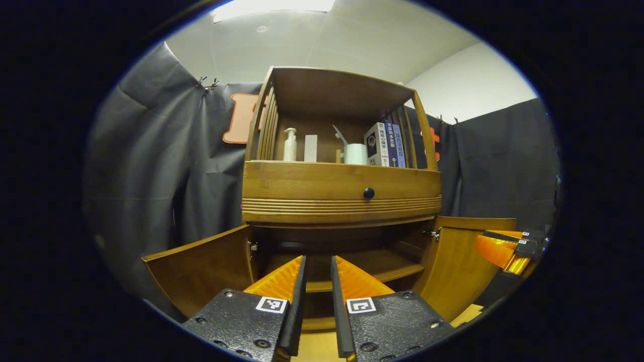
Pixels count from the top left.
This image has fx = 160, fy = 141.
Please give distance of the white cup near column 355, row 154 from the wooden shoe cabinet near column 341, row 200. Looks like 0.255 metres.
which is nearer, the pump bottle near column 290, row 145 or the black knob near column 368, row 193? I'd say the black knob.
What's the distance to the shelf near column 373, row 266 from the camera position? The depth is 0.464 metres.
